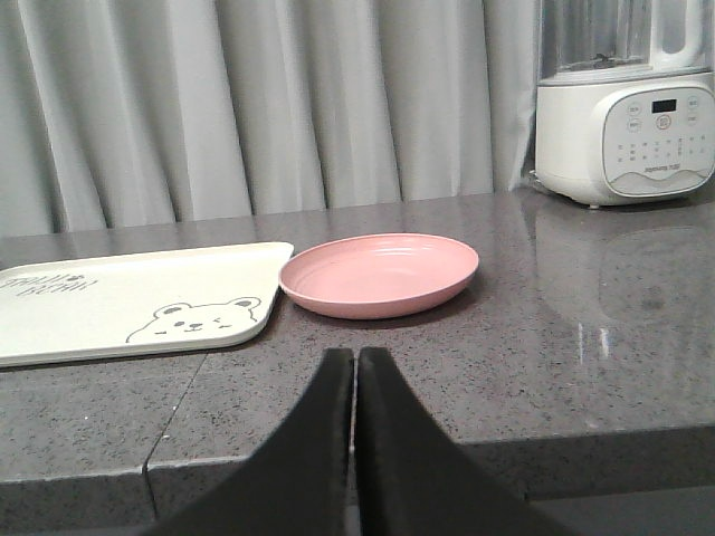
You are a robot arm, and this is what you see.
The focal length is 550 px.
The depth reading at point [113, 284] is 646 mm.
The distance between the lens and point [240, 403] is 385 mm.
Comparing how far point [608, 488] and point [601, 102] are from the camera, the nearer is point [608, 488].
